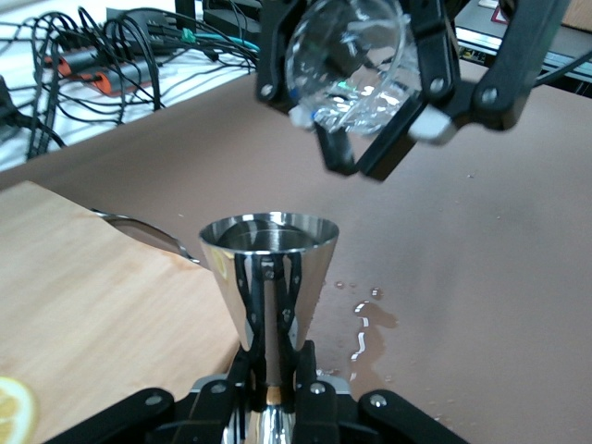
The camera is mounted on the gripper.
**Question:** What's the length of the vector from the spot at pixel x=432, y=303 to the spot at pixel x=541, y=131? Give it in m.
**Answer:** 0.567

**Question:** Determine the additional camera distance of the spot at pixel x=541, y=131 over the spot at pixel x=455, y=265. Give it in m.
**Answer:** 0.331

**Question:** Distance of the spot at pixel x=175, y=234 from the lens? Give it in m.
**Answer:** 0.312

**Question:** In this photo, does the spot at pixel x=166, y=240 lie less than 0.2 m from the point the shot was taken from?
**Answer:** no

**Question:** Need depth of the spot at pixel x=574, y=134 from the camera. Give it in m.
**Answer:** 0.692

